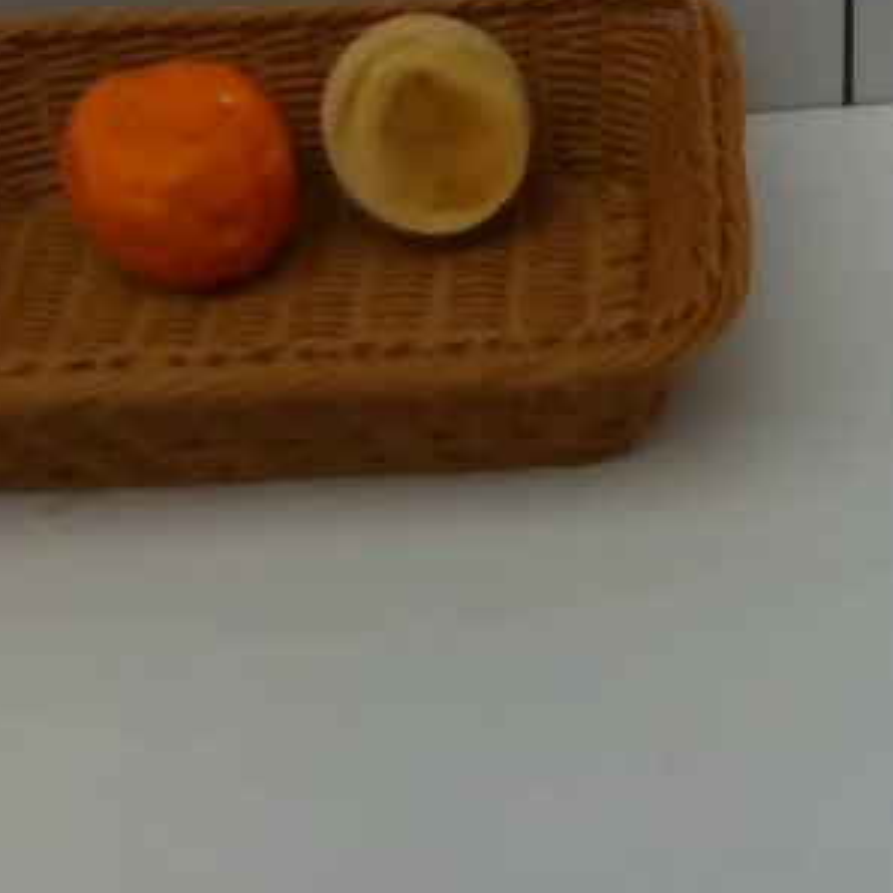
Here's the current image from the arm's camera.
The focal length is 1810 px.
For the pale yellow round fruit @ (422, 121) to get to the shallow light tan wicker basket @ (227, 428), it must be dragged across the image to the left.
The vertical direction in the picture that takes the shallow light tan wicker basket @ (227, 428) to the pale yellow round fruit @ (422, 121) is up.
